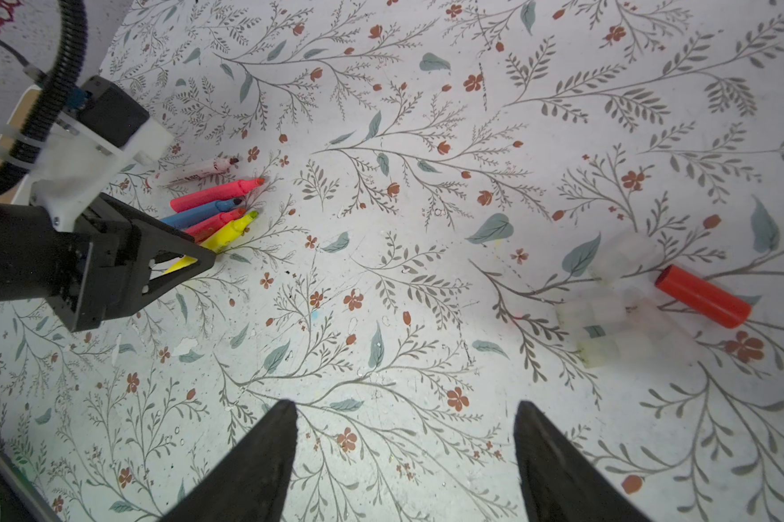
the flowered table cover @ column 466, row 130 left or right of hand = Right
gripper-frame up/down to the flowered table cover = Up: 0.058 m
the pink pen @ column 232, row 190 alignment move from the gripper's centerline = Left: 0.173 m; up: 0.000 m
the red cap @ column 724, row 308 left/right from fingers = Right: 0.174 m
fingertip aim correction toward the white pen @ column 187, row 173 = Left: 0.235 m; up: 0.009 m
side offset from the jaws to the blue pen @ column 184, row 219 = Left: 0.230 m
